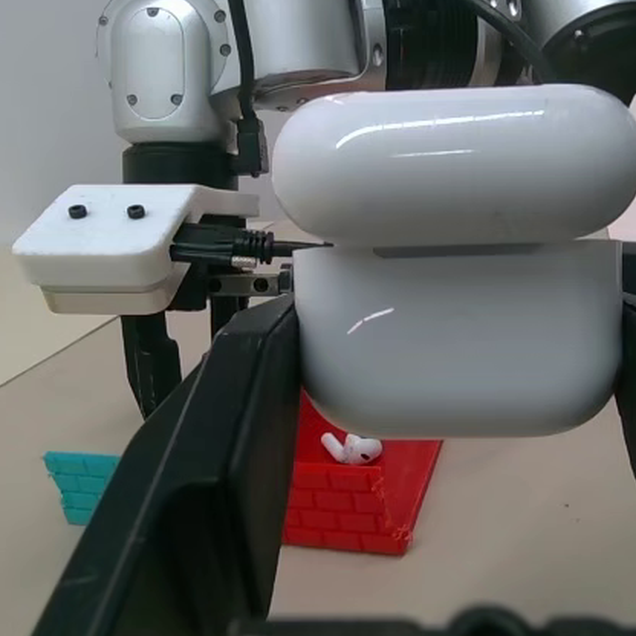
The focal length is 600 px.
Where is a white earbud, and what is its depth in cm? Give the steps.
Location: (355, 451)
Edge pixels: (325, 447), (382, 451)
Apparent size = √((382 − 325)² + (451 − 447)²) = 57 px
Real size ≈ 2.4 cm
Depth = focal length × real size ÷ apparent size = 600 × 2.4 ÷ 57 = 25.3 cm
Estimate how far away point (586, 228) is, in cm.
7.9
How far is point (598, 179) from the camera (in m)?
0.07
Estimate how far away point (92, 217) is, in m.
0.19
